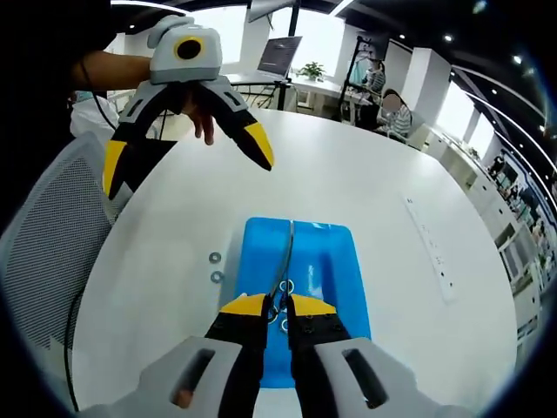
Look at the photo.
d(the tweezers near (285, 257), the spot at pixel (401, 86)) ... 182.3 in
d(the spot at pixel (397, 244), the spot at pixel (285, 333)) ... 9.5 in
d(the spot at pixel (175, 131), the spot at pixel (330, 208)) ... 102.4 in
